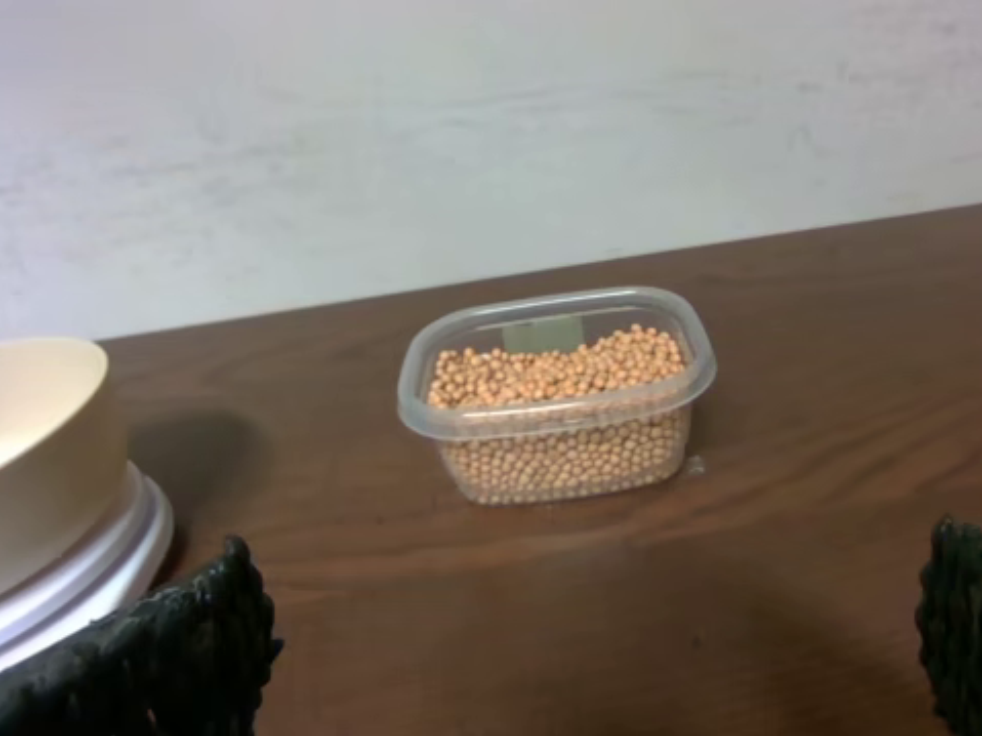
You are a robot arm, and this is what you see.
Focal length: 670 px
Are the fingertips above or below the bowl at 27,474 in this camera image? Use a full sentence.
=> In the camera image, the fingertips are below the bowl at 27,474.
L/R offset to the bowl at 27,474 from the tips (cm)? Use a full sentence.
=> Lining my fingers up with the bowl at 27,474 takes a sideways move of 22.4 centimeters to the left.
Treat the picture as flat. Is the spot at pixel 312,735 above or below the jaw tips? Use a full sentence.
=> In the picture, the spot at pixel 312,735 is below the jaw tips.
